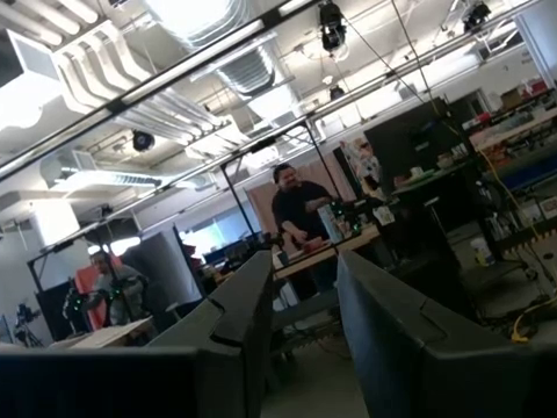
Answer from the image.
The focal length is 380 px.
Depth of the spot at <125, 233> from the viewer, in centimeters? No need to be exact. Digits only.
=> 533
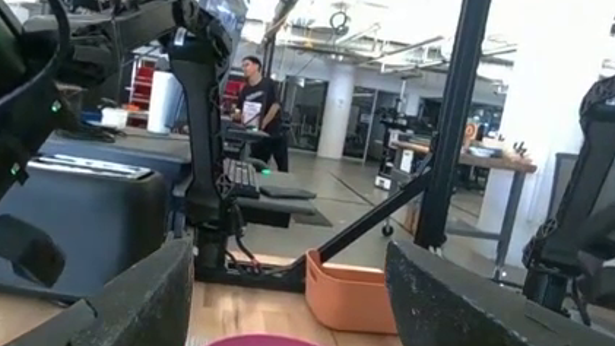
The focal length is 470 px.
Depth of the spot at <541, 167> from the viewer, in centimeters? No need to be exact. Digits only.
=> 413
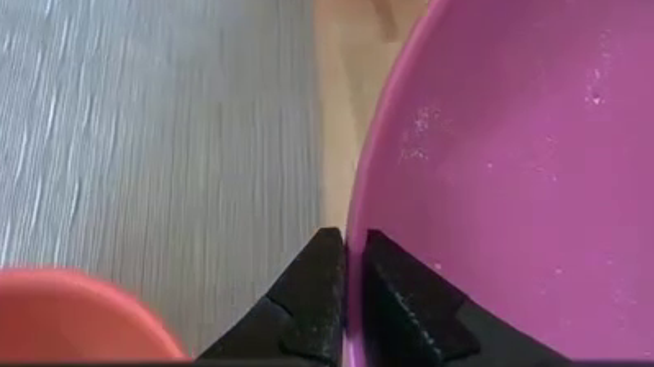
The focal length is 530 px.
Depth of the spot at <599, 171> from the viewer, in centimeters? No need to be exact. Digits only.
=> 15
